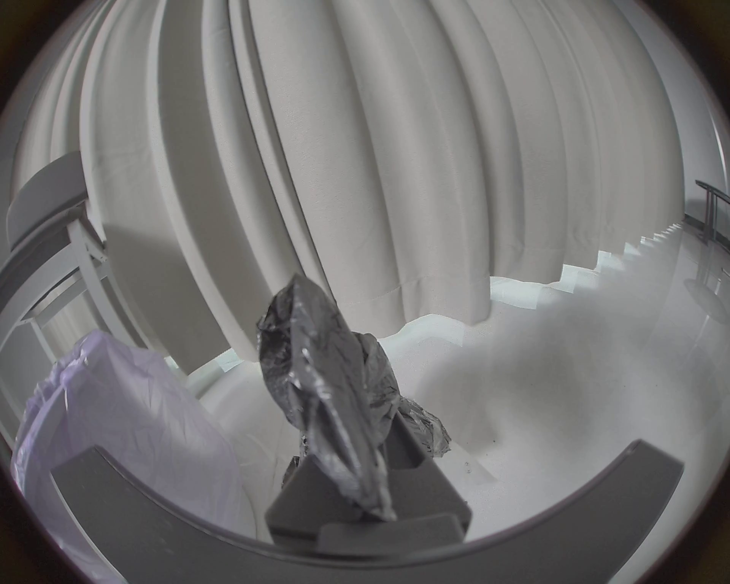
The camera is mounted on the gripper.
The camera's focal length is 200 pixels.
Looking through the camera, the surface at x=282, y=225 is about 0.261 m away.
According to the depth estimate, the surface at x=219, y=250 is 0.282 m from the camera.
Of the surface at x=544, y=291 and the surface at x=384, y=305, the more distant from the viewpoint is the surface at x=544, y=291.
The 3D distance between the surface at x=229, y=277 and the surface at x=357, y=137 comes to 0.297 m.
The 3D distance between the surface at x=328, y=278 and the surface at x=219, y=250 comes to 0.195 m.
